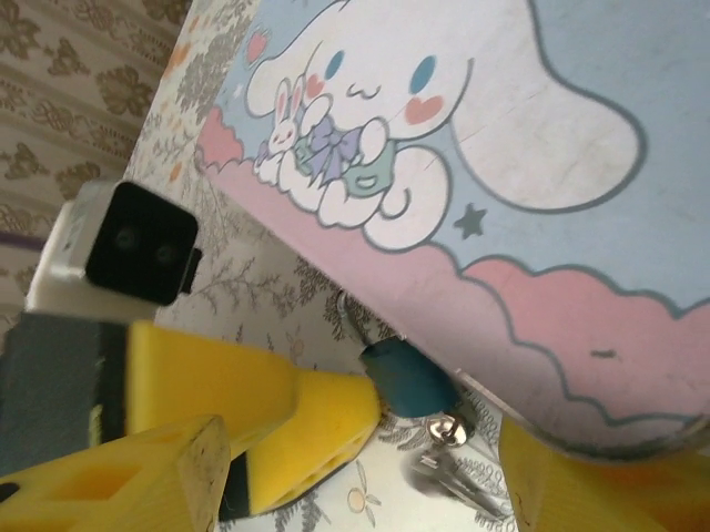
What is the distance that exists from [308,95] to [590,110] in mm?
74

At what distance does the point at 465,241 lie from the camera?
0.071m

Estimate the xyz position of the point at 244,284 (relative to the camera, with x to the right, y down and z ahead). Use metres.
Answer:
(-0.068, 0.011, 0.259)

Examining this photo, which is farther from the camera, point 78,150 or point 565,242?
point 78,150

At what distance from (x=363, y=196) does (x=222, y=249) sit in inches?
8.73

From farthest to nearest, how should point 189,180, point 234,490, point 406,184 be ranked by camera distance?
point 189,180, point 234,490, point 406,184

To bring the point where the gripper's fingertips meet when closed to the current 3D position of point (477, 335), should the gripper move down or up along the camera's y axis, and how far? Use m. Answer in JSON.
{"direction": "up", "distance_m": 0.025}

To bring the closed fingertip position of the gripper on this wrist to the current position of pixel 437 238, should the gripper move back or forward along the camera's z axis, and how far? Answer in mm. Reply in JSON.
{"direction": "back", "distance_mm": 18}

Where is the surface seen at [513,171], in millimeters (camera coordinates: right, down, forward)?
(24, -15, 68)

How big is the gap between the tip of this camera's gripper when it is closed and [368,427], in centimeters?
5.5

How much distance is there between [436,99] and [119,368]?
0.083 metres

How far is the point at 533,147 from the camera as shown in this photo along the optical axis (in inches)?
2.61

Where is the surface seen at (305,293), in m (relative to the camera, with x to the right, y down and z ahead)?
(-0.026, 0.014, 0.216)

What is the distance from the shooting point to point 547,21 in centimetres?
6.9

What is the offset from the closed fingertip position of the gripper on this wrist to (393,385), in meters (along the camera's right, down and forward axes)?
(0.009, 0.000, 0.038)

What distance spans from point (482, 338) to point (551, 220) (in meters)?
0.020

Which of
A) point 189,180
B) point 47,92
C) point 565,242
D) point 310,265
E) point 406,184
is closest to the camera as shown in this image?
point 565,242

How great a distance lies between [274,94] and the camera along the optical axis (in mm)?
128

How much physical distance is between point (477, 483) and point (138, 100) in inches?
25.78

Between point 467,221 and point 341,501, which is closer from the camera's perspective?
point 467,221

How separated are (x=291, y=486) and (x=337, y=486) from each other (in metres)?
0.030

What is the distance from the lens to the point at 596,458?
52 mm

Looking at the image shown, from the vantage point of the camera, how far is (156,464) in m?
0.069

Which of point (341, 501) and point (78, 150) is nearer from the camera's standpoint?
point (341, 501)

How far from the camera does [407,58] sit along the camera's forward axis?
91mm

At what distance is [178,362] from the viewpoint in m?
0.091

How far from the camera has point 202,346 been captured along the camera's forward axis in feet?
0.310
